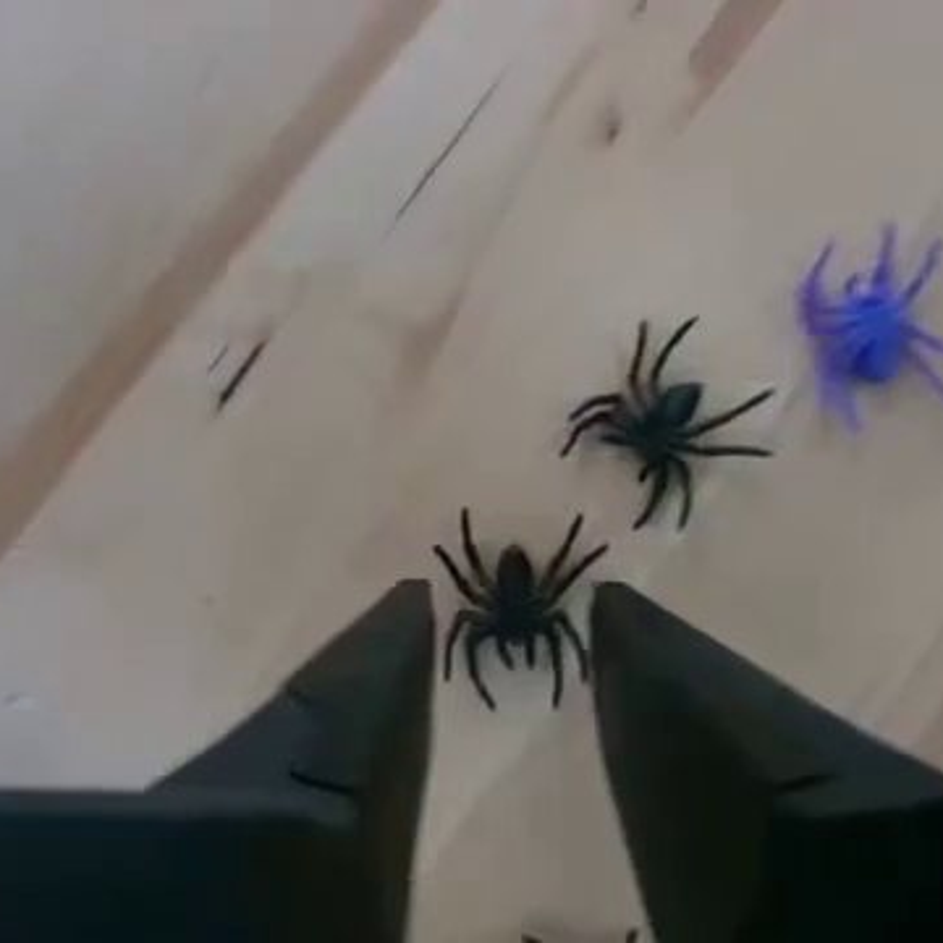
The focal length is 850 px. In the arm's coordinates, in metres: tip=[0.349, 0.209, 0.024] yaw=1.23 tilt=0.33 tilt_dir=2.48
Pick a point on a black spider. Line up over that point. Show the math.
Black spider: at (514, 601)
Where the gripper would land: (483, 586)
Error right in the picture ≈ 0.005 m
Error up in the picture ≈ -0.002 m
Picture right, in the arm's axes = (cos(yaw), sin(yaw)) = (cos(1.23), sin(1.23)) = (0.334, 0.942)
Picture up, in the arm's axes = (-sin(yaw), cos(yaw)) = (-0.942, 0.334)
Move = error right × picture right + error up × picture up = 0.005 × (0.334, 0.942) + (-0.002) × (-0.942, 0.334) = (0.004, 0.004) m
Target = tip + move = (0.349, 0.209) + (0.004, 0.004) = (0.353, 0.213) m
Distance to move = √(0.004² + 0.004²) = 0.006 m
Lined up before the move (within 0.02 m)? 0.006 < 0.02, so yes
